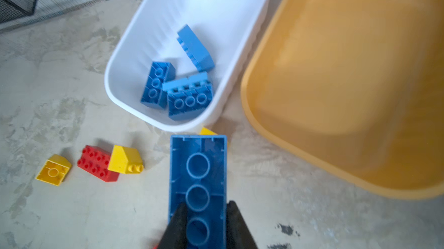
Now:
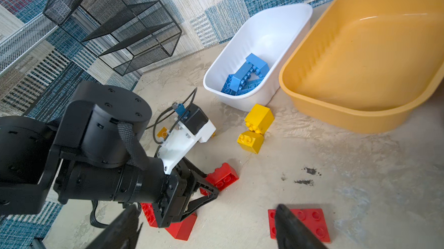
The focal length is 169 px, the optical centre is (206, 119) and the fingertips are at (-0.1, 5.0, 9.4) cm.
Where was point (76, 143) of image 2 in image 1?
out of view
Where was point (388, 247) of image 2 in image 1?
out of view
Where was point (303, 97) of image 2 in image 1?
[276, 139]
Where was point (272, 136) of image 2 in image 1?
[230, 174]
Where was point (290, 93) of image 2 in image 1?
[258, 128]
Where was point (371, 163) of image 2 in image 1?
[355, 217]
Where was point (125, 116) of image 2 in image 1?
out of view
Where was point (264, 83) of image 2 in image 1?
[217, 103]
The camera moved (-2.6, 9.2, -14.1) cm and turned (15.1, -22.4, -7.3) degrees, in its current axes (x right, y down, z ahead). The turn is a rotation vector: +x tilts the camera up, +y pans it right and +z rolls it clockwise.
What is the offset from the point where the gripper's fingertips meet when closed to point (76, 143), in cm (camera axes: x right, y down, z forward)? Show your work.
Same point in image 1: out of view, so can't triangulate
Depth ≈ 15.2 cm
Right of the camera ≈ -11.8 cm
Down from the camera ≈ 2.0 cm
Offset = (right, down, depth) - fingertips = (-11.8, 2.0, 15.2) - (-0.1, 5.0, 9.4) = (-11.7, -3.0, 5.8) cm
Would the fingertips close on that exact spot? no
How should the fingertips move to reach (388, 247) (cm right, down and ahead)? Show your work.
Same point in image 1: out of view, so can't triangulate
Depth ≈ 17.1 cm
Right of the camera ≈ 18.4 cm
Down from the camera ≈ 12.2 cm
Offset = (right, down, depth) - fingertips = (18.4, 12.2, 17.1) - (-0.1, 5.0, 9.4) = (18.5, 7.2, 7.7) cm
Would the fingertips close on that exact spot? no
